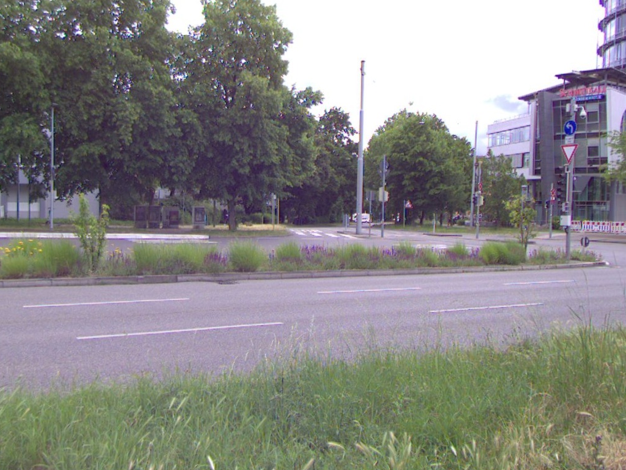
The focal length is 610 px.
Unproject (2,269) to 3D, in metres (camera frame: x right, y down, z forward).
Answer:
(-6.72, 0.72, 12.40)

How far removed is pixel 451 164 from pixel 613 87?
66.8ft

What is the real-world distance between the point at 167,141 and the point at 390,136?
36595 millimetres

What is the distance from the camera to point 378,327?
27.6 feet

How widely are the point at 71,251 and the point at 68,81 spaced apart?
768 inches

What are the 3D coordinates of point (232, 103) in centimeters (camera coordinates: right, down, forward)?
(-434, -673, 3210)

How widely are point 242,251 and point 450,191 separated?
51.0 metres

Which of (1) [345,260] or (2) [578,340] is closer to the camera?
(2) [578,340]

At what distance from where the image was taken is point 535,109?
70264 mm

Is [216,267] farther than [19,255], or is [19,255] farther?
[216,267]

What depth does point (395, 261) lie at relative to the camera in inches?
758

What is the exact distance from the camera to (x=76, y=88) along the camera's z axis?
2994 cm

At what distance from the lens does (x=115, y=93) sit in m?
30.1

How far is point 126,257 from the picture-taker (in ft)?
47.8

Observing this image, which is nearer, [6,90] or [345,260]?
[345,260]

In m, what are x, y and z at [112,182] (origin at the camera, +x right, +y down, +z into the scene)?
(-11.40, -2.86, 33.27)

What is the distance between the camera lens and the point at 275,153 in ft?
111

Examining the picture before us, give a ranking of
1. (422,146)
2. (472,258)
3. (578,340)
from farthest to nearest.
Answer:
(422,146), (472,258), (578,340)

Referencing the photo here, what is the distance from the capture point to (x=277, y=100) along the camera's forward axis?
3165cm

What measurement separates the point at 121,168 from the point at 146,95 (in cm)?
416

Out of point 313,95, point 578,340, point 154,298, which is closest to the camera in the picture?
point 578,340

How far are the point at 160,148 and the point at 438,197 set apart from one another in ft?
125

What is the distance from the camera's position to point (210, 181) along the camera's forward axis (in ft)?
130
